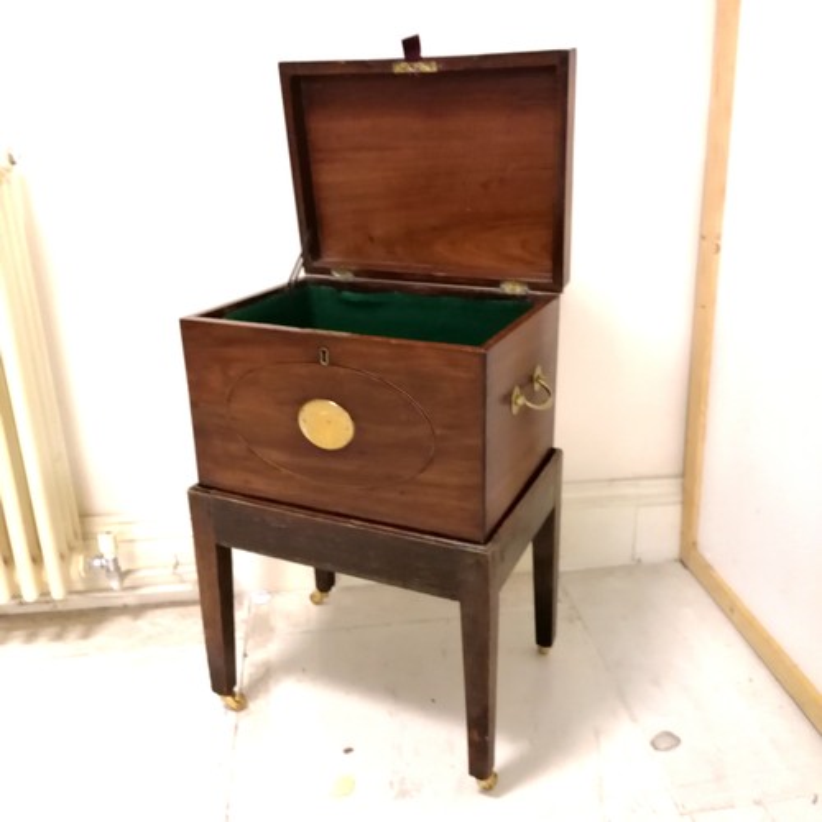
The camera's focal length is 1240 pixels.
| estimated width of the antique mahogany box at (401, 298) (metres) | 0.53 |
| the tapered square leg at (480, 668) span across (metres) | 0.04 |
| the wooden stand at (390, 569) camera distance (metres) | 1.69 |
